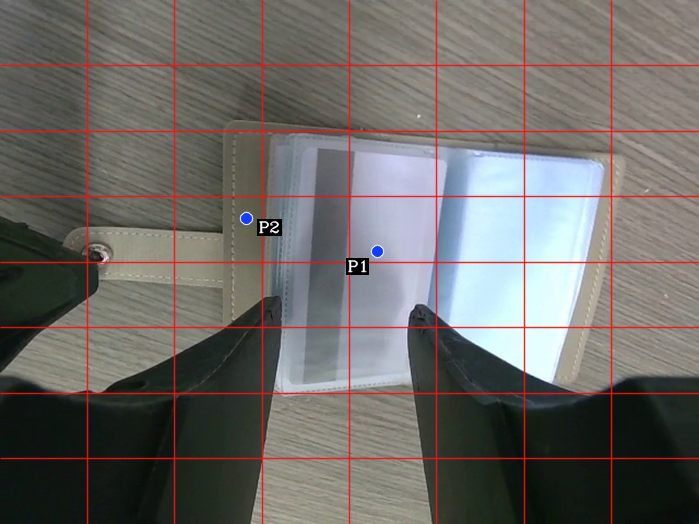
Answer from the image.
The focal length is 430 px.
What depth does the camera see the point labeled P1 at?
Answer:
0.157 metres
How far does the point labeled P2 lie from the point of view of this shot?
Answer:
0.162 metres
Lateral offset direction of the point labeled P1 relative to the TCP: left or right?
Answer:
right
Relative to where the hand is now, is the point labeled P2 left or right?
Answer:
left
